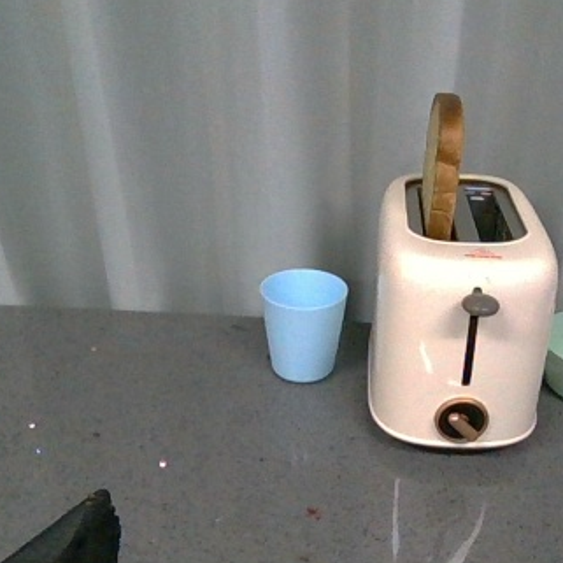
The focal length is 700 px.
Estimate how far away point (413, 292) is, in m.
0.489
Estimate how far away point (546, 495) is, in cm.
52.8
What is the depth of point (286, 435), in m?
0.582
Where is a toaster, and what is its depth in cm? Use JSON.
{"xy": [465, 306], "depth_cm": 45.7}
